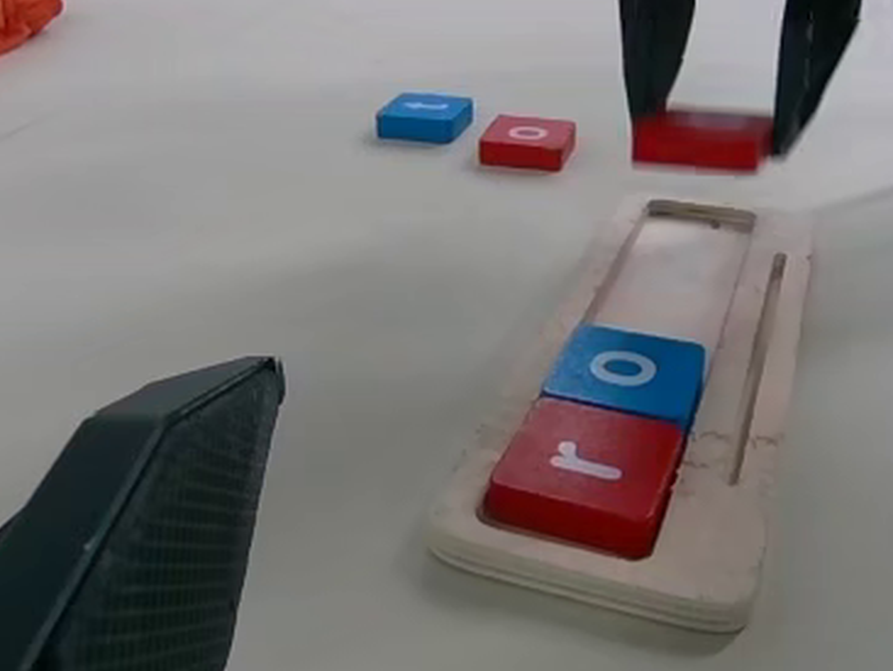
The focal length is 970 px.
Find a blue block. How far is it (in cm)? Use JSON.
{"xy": [423, 113], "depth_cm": 33.6}
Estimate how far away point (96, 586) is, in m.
0.061
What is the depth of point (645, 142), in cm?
27.9
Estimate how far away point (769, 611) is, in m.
0.160
